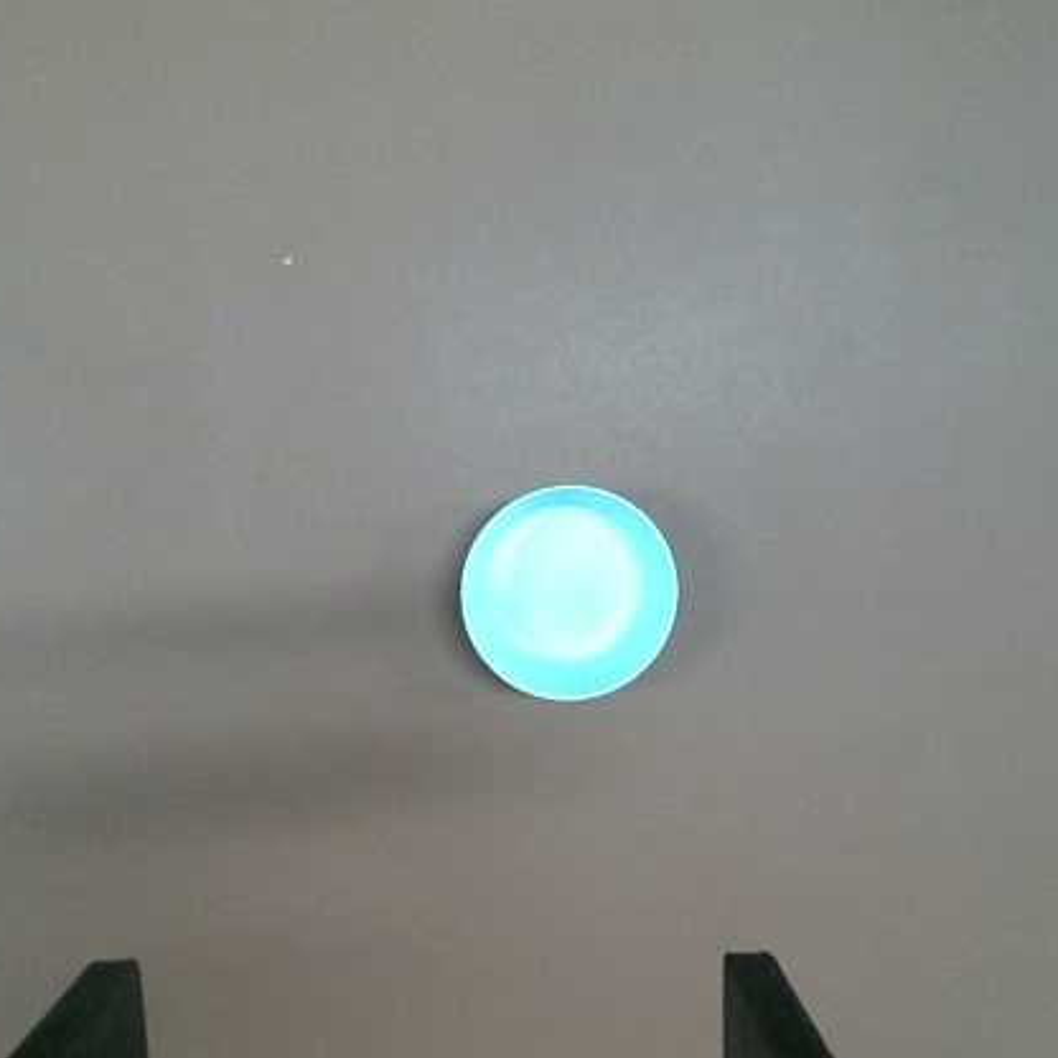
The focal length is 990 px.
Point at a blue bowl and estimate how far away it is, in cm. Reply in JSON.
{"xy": [570, 586], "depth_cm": 58.3}
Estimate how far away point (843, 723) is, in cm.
59.9
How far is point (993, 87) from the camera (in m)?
0.538
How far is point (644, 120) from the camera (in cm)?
54.0
